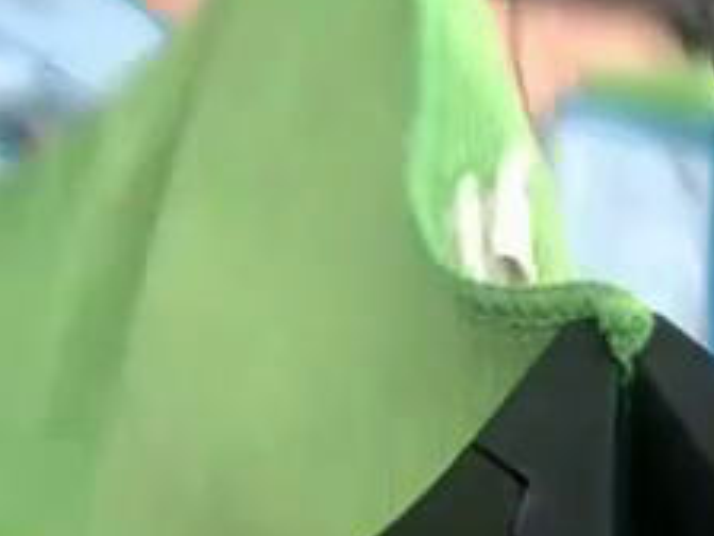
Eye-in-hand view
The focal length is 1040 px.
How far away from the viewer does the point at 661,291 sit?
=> In camera coordinates, the point at 661,291 has a depth of 47.3 cm.
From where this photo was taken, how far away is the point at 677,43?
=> The distance from the camera to the point at 677,43 is 69.3 cm.
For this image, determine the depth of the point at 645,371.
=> The estimated depth of the point at 645,371 from the camera is 8.8 cm.
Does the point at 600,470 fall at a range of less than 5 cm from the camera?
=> no
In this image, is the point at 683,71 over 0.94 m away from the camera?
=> no
